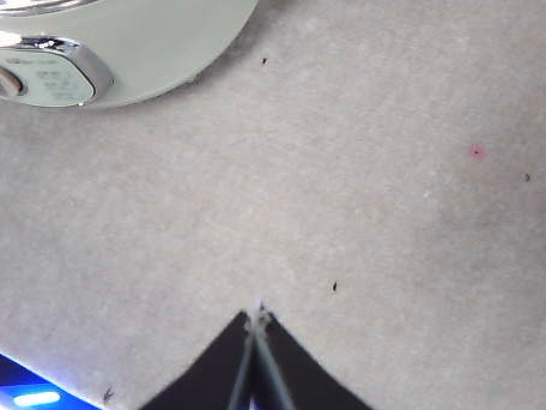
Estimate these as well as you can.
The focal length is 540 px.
Determine whether pixel x=538, y=83 is positioned farther from the camera than the pot at x=105, y=35. Reply YES or NO. -> YES
Relative to the camera, is pixel x=234, y=1 farther off than pixel x=187, y=377? Reply YES or NO. -> YES
50 centimeters: is pixel x=408, y=345 farther than that from the camera? Reply YES or NO. -> NO
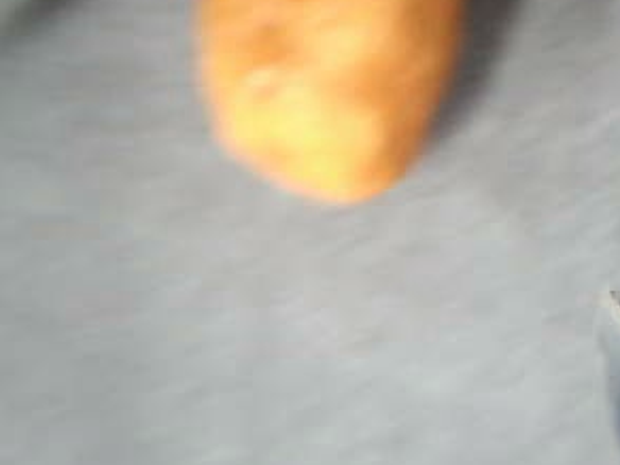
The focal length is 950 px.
Determine whether pixel x=134, y=347 is positioned farther from the camera than pixel x=589, y=262. Reply YES or NO. -> YES
40 centimeters: is pixel x=226, y=234 farther than that from the camera? Reply YES or NO. -> NO
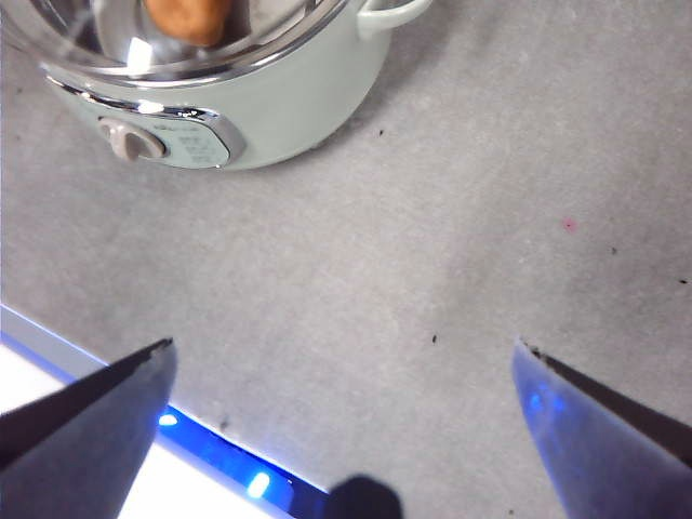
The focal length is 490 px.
Determine whether the pot at x=293, y=108 is positioned farther from the camera than pixel x=608, y=347. Reply YES or NO. -> NO
20 centimeters: is pixel x=14, y=350 farther than that from the camera? Reply YES or NO. -> YES
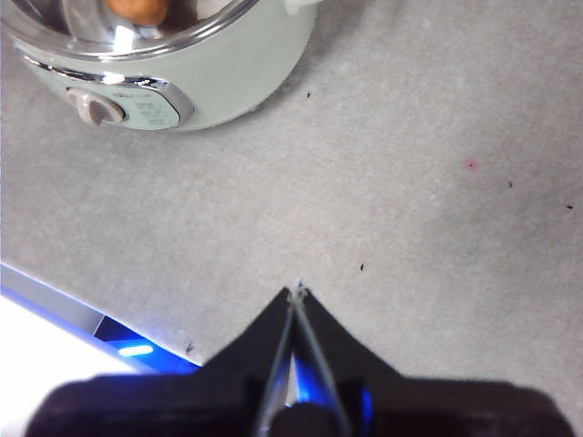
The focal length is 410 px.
Determine whether the pot at x=219, y=82 is positioned farther from the camera than pixel x=520, y=85. Reply YES or NO. -> NO
30 centimeters: is pixel x=505, y=122 farther than that from the camera? Reply YES or NO. -> YES
